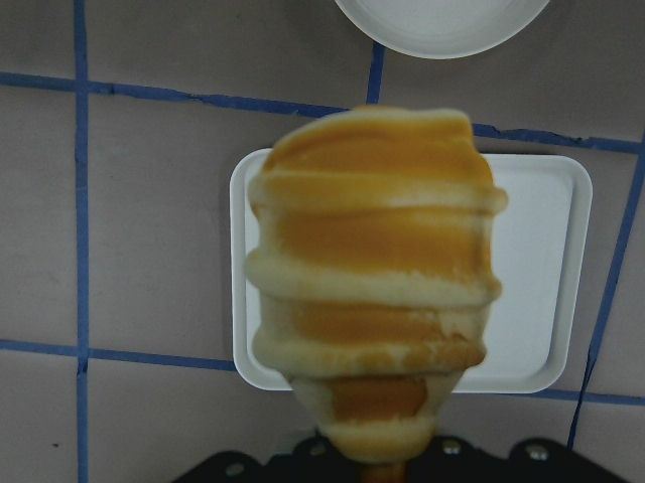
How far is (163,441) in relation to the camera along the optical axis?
458 mm

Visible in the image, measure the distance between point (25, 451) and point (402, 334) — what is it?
0.507 m

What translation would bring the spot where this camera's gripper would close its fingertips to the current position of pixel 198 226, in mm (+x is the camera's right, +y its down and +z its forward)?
(-123, -70, 251)

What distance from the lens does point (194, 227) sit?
1.349ft

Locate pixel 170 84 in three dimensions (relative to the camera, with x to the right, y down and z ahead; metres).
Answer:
(-0.126, -0.129, 0.383)

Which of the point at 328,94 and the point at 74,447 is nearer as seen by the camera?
the point at 328,94

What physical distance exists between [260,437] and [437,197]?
1.362 feet

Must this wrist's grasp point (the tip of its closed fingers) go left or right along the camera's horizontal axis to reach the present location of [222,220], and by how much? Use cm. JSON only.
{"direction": "left", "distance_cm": 10.1}

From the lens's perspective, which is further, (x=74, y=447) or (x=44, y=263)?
(x=74, y=447)

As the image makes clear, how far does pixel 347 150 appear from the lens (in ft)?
0.349

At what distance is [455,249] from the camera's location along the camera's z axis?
0.357ft

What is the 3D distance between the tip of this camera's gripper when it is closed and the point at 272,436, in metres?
0.332

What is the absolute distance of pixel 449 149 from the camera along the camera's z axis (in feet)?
0.363

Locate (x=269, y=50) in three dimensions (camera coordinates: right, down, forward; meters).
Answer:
(-0.044, -0.154, 0.378)

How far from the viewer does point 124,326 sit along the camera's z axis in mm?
431

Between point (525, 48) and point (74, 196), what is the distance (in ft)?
1.305

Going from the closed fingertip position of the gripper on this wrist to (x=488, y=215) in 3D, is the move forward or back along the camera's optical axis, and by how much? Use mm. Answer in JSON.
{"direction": "forward", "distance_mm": 20}

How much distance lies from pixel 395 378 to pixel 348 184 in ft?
0.149

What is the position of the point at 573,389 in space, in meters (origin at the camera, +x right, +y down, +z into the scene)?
(0.240, 0.143, 0.451)

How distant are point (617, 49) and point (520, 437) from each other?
36.3 cm

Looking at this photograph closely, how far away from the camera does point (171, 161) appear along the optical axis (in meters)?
0.398

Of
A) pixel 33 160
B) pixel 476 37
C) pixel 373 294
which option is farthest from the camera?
pixel 33 160

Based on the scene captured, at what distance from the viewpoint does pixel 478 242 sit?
15.0 centimetres

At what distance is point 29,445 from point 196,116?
36.2cm

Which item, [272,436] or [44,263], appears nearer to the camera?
[44,263]

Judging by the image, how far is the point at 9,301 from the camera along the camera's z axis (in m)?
0.423

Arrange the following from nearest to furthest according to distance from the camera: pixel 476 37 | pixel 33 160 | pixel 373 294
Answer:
pixel 373 294 < pixel 476 37 < pixel 33 160
